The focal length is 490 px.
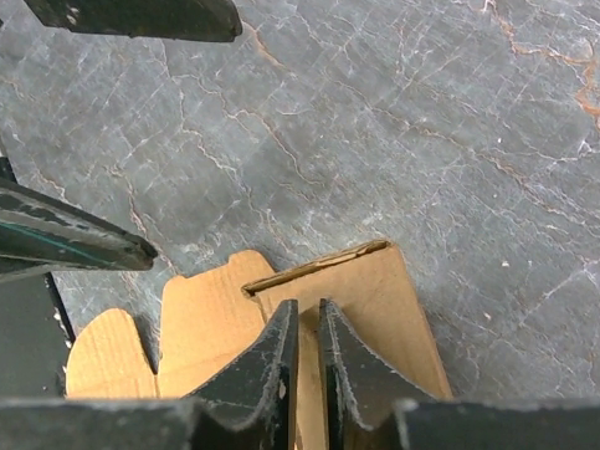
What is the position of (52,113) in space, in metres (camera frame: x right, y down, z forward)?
(-0.164, -0.073, 0.330)

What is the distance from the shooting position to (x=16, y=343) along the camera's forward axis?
28.4 cm

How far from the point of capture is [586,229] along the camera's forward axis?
0.218 m

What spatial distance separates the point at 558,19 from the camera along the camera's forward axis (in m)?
0.251

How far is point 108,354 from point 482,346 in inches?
7.51

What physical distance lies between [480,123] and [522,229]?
0.193 ft

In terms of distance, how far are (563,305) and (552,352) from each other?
0.072ft

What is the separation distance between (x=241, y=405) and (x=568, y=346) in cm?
18.4

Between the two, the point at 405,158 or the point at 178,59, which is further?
the point at 178,59

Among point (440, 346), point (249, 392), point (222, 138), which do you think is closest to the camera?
point (249, 392)

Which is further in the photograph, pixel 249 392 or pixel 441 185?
pixel 441 185

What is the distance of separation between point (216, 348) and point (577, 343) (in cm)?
17.0

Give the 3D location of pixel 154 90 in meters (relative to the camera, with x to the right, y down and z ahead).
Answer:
(-0.091, -0.084, 0.311)

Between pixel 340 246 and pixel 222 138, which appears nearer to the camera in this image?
pixel 340 246

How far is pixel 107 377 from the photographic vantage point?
0.256 metres

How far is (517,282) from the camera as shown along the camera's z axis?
0.721ft

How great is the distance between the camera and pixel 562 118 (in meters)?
0.236

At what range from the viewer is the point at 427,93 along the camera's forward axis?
0.259 metres

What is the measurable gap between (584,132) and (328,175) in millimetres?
127

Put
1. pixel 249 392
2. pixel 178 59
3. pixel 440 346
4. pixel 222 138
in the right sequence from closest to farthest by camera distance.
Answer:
1. pixel 249 392
2. pixel 440 346
3. pixel 222 138
4. pixel 178 59

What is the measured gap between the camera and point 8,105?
1.127 feet

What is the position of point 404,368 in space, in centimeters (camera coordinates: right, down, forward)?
(3.0, 4.1, 13.7)

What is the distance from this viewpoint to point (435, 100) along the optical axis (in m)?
0.257
